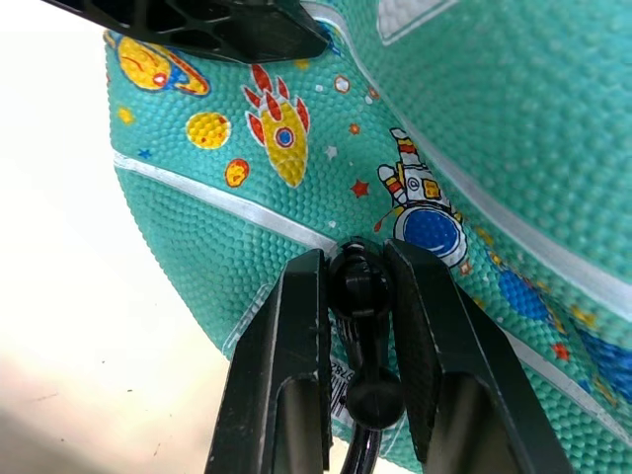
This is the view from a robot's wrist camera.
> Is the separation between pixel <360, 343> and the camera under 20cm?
yes
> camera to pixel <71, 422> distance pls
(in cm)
14.9cm
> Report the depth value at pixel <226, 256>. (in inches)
4.2in
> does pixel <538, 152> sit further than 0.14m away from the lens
no
